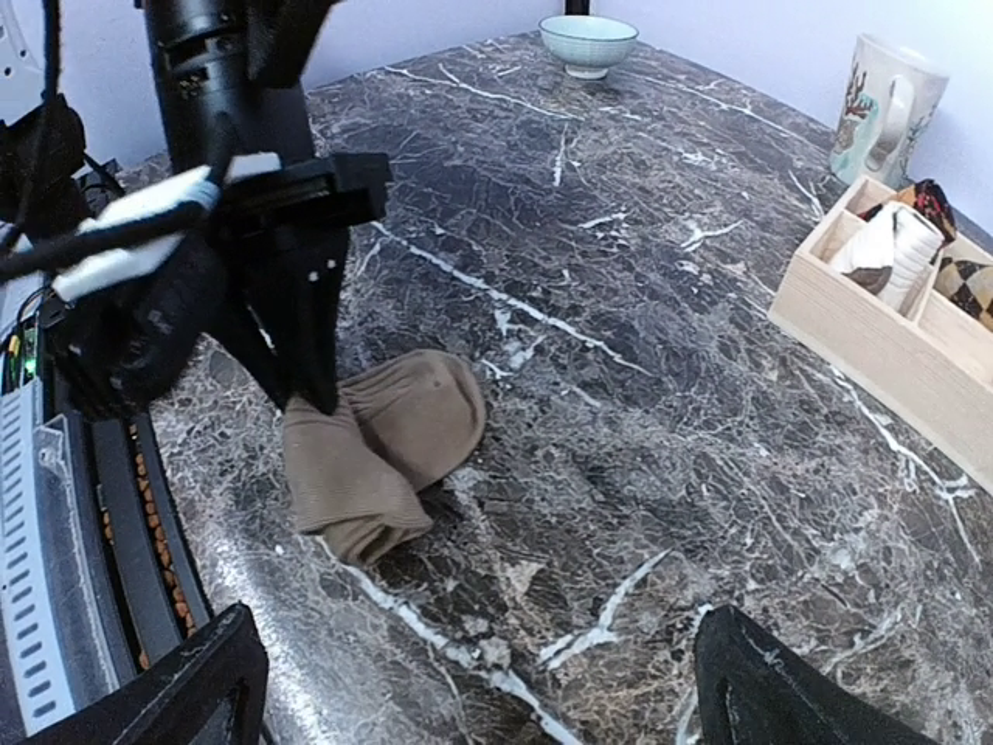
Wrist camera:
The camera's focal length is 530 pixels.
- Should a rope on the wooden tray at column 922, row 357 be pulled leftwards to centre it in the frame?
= yes
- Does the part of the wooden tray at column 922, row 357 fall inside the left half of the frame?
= no
